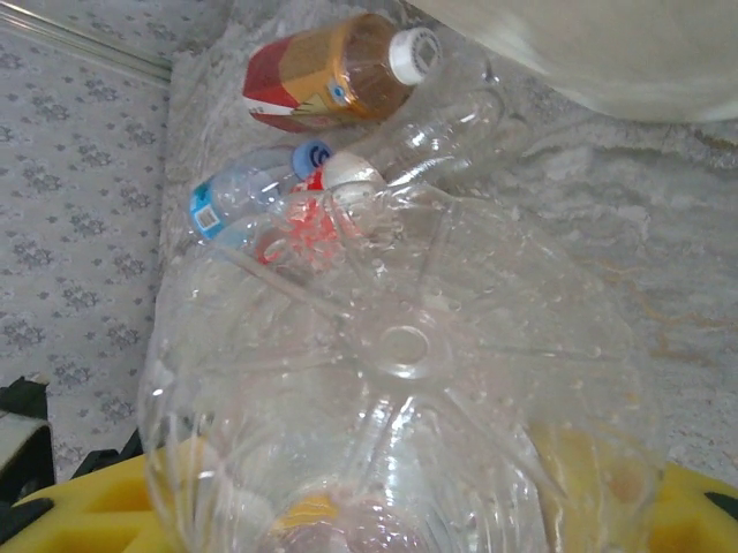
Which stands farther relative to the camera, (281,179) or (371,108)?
(281,179)

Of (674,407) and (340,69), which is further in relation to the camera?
(340,69)

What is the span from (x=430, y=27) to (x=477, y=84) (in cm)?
7.2

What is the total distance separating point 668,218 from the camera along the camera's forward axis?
0.193 meters

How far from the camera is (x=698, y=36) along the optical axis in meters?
0.121

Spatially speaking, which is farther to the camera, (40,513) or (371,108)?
(371,108)

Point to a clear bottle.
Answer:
[450,125]

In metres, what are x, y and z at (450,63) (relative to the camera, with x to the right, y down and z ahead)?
(0.053, -0.141, 0.296)

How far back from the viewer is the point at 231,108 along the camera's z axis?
0.557 m

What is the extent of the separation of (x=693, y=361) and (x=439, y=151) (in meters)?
0.178

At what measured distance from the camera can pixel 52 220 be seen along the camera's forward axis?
0.675 metres

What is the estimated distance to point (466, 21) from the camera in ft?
0.462

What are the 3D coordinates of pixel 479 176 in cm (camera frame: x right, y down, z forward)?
(6.5, -6.0, 26.9)

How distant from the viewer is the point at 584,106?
225 mm

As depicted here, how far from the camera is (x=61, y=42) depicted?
2.307 ft

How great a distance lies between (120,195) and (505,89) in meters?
0.693

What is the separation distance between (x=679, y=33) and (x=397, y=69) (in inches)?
6.88

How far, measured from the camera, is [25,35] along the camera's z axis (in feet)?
2.228
